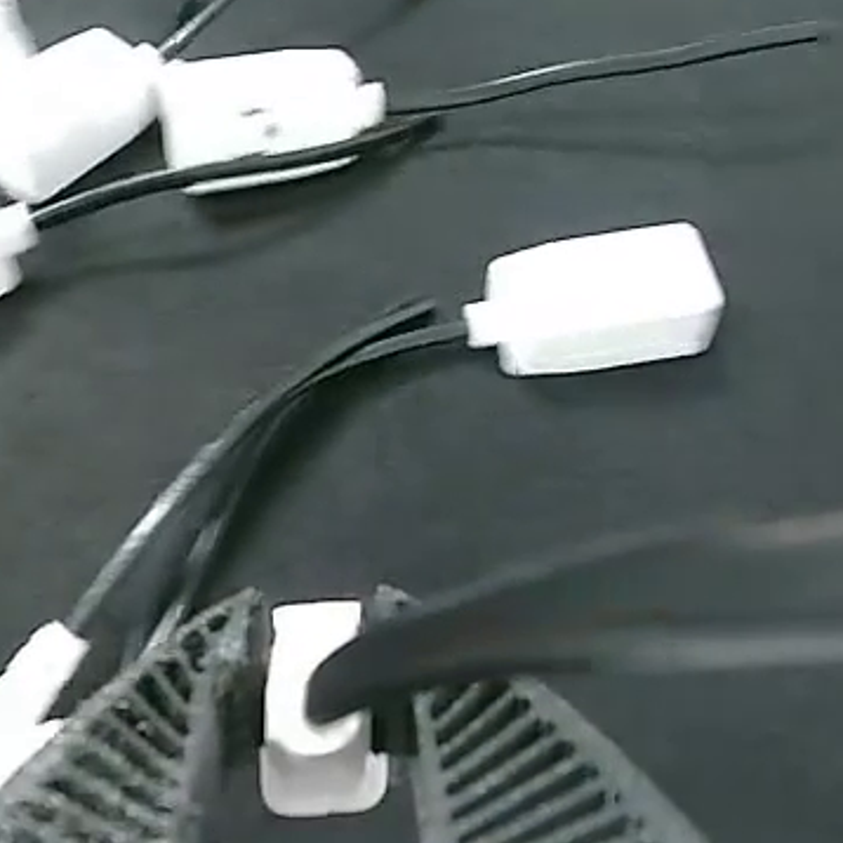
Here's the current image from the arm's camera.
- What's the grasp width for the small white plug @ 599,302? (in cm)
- 3.3cm
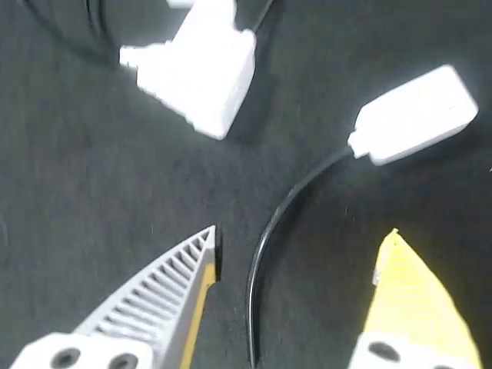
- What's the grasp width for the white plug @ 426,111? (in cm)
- 3.3cm
